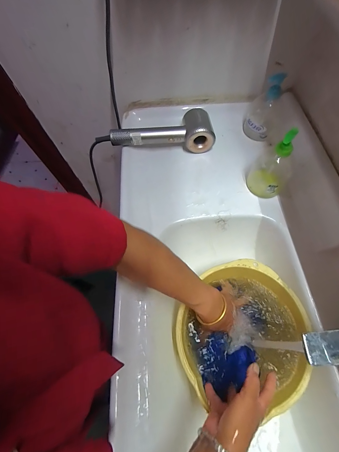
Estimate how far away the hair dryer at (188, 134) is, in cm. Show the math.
Endpoints: (112, 144), (210, 119)
True size ≈ 25.8 cm
Size in the image = √((210 − 112)² + (144 − 119)²) = 101 px
Focal length ≈ 220 px
Depth = focal length × true size / size in the image = 220 × 25.8 / 101 = 56.2 cm
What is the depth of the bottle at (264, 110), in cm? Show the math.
Endpoints: (276, 73), (253, 140)
True size ≈ 17.6 cm
Size in the image = √((276 − 253)² + (140 − 73)²) = 71 px
Depth = focal length × true size / size in the image = 220 × 17.6 / 71 = 54.5 cm
